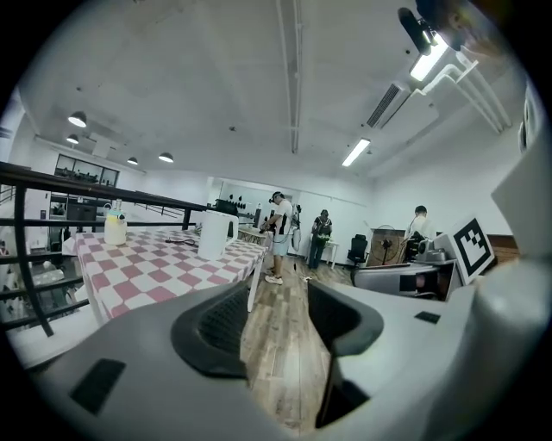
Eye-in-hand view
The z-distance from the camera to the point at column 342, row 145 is 118.5 in.
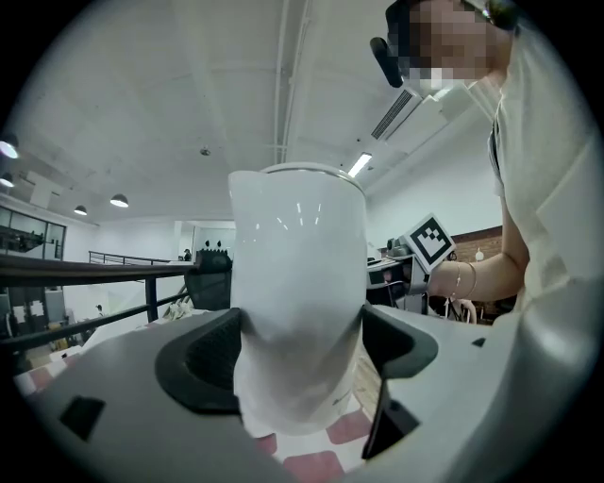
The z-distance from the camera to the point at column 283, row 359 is 3.3 in.
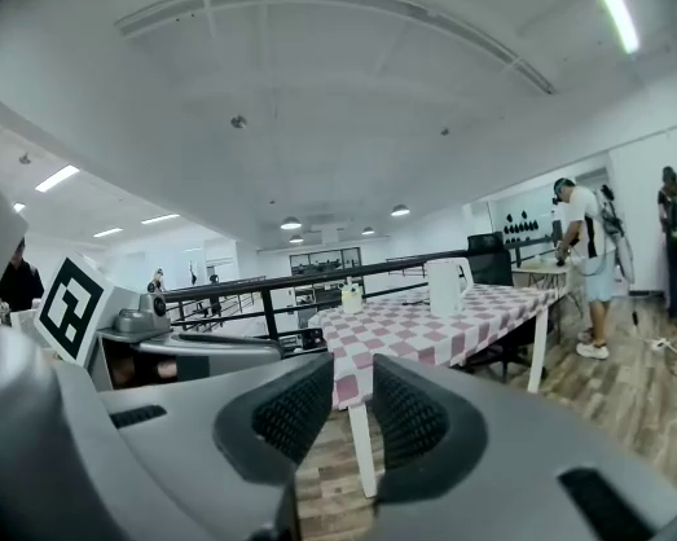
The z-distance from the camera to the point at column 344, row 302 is 44.2 in.
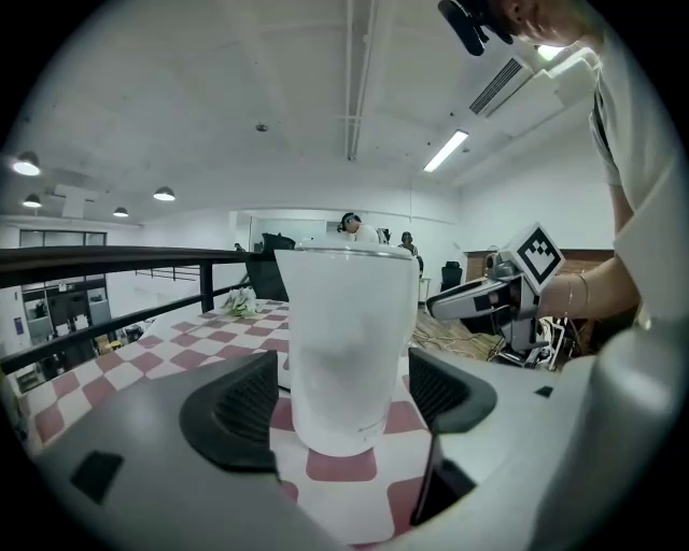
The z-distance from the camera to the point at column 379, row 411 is 6.0 in.
